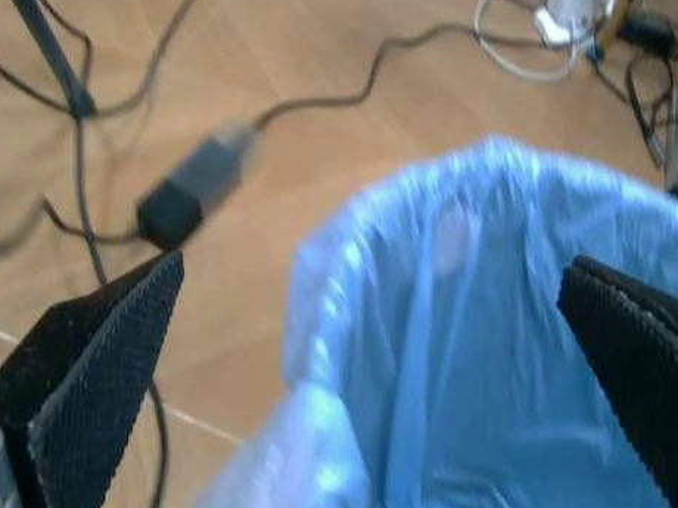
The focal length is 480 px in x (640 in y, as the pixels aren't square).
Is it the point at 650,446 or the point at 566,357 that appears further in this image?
the point at 566,357

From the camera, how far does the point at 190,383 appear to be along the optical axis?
17.10 inches

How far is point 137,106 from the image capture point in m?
0.66

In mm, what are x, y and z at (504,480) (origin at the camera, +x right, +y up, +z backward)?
(122, -125, -346)

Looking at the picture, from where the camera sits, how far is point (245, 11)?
84.5 centimetres

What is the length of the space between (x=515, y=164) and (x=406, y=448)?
0.545ft

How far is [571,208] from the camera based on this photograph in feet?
0.80

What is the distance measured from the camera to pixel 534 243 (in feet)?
0.84

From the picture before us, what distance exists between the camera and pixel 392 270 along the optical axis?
0.22m

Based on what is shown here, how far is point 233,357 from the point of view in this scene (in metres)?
0.45

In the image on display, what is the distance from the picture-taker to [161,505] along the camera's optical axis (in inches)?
14.65

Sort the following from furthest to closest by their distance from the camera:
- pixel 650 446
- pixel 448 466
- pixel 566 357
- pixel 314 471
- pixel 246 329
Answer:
pixel 246 329, pixel 448 466, pixel 566 357, pixel 314 471, pixel 650 446

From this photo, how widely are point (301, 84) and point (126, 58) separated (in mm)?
268

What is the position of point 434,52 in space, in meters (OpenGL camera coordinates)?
(0.168, 0.265, -0.840)

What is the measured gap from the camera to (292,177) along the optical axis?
2.001 ft

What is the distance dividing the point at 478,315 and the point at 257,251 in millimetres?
308

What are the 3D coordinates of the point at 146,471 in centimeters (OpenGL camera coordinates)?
(-15.8, -13.5, -38.7)

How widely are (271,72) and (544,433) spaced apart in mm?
576

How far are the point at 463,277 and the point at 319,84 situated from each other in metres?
0.53

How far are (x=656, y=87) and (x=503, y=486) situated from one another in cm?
76.7

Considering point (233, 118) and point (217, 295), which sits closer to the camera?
point (217, 295)

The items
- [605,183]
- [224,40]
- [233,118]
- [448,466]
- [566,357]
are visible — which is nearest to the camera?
[605,183]

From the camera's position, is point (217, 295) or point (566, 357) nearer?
point (566, 357)
